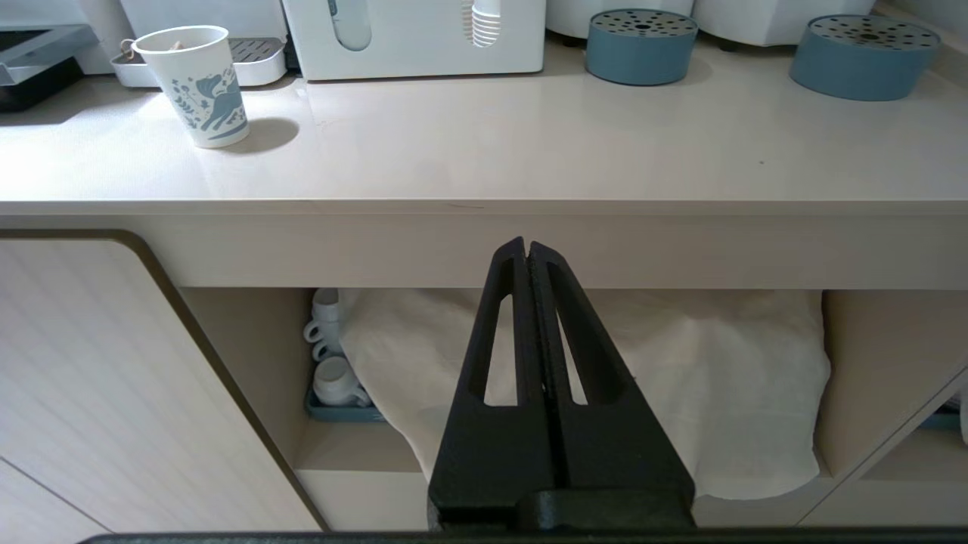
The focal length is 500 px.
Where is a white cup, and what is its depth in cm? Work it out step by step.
Position in the image: (337, 387)
Endpoints: (321, 361), (348, 405)
Size in pixels = sqrt((348 - 321)**2 + (405 - 361)**2) = 52 px
Physical size ~ 8.0 cm
Distance = focal length * physical size / size in pixels = 500 * 8.0 / 52 = 76.9 cm
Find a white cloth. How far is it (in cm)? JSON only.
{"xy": [721, 348], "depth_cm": 65.7}
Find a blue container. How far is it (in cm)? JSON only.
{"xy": [865, 54], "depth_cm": 47.8}
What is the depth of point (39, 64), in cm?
49.7
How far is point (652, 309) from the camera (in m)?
0.665
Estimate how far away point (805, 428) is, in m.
0.706
